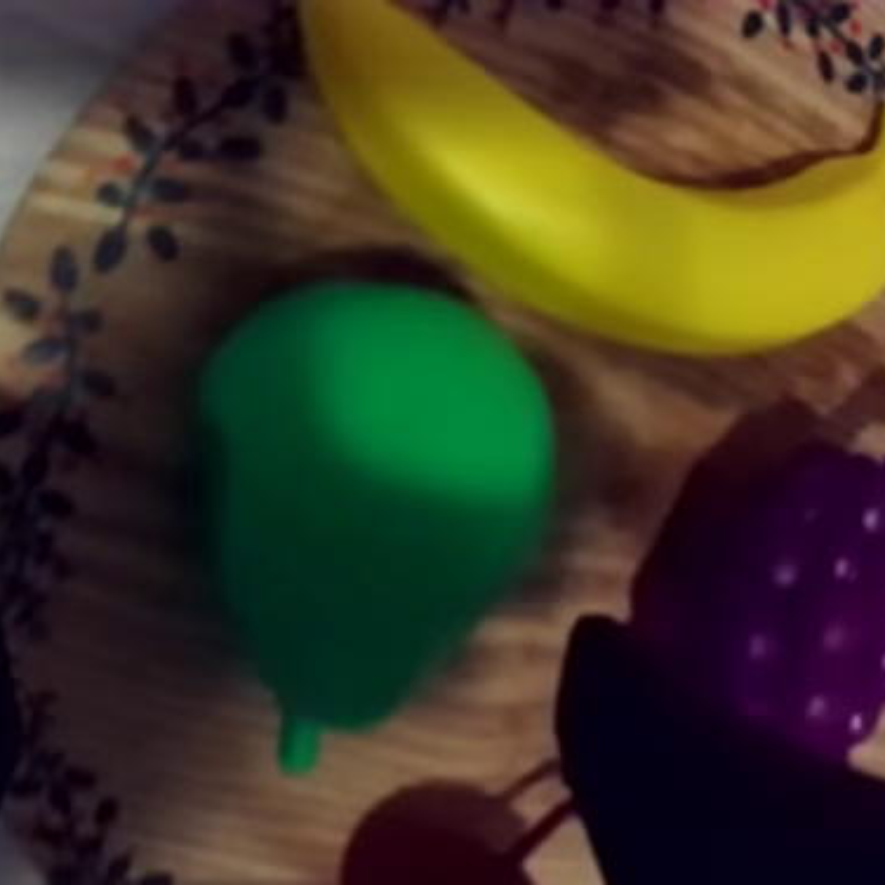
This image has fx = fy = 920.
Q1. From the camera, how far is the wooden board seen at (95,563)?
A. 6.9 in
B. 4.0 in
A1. A

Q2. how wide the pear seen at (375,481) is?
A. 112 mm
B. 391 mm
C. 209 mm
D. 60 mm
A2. D

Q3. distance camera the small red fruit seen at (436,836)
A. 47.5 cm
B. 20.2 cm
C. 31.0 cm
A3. B

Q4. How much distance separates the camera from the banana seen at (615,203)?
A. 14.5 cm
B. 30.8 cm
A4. A

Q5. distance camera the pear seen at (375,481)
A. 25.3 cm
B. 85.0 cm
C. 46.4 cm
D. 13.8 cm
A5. D

